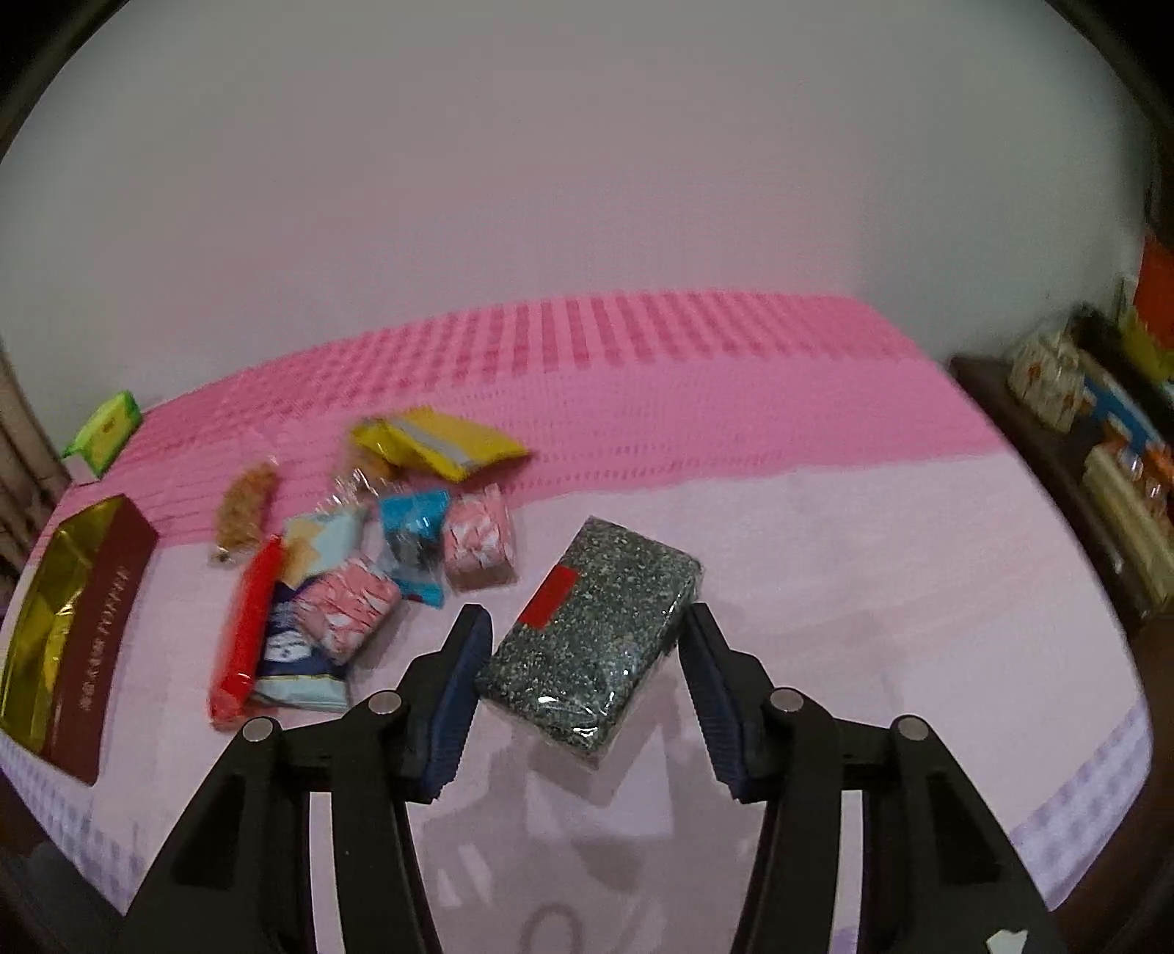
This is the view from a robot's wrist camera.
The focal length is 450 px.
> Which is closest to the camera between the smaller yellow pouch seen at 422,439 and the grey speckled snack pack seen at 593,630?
The grey speckled snack pack, I think.
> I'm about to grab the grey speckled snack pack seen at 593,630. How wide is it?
I'd put it at 3.4 centimeters.
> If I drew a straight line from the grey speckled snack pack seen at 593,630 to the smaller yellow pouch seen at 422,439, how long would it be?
My estimate is 18.7 centimeters.
